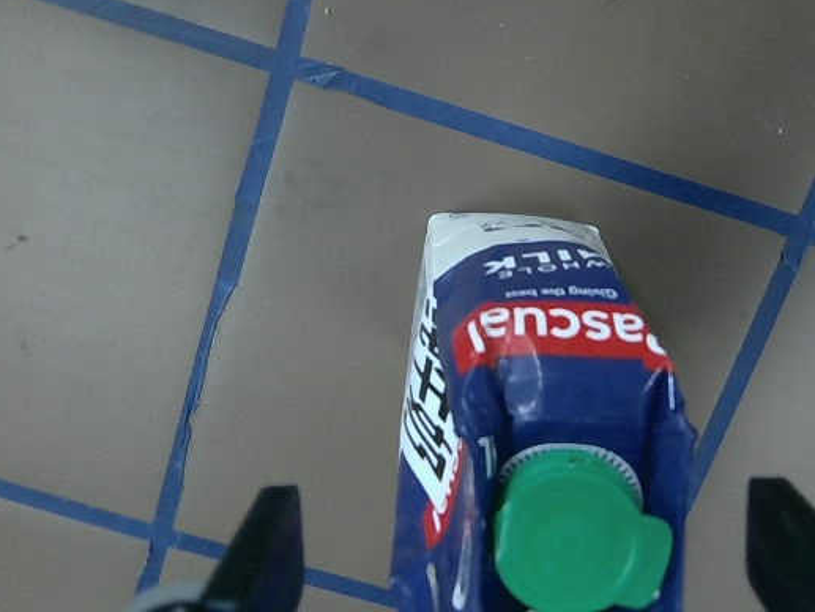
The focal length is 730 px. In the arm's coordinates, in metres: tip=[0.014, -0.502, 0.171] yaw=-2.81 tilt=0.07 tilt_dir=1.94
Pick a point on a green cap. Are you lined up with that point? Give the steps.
Green cap: pixel (576, 549)
Spot straight below the gripper: (519, 499)
Gap right in the picture ≈ 0.009 m
Gap up in the picture ≈ 0.000 m
Picture right, in the arm's axes = (cos(yaw), sin(yaw)) = (cos(-2.81), sin(-2.81)) = (-0.946, -0.326)
Picture up, in the arm's axes = (-sin(yaw), cos(yaw)) = (0.326, -0.946)
Move = gap right · picture right + gap up · picture up = 0.009 · (-0.946, -0.326) + 0.000 · (0.326, -0.946) = (-0.009, -0.003) m
Target = tip + move = (0.014, -0.502) + (-0.009, -0.003) = (0.005, -0.505) m
Length of the move = √((-0.009)² + (-0.003)²) = 0.009 m
Lined up (within 0.02 m)? 0.009 < 0.02, so yes
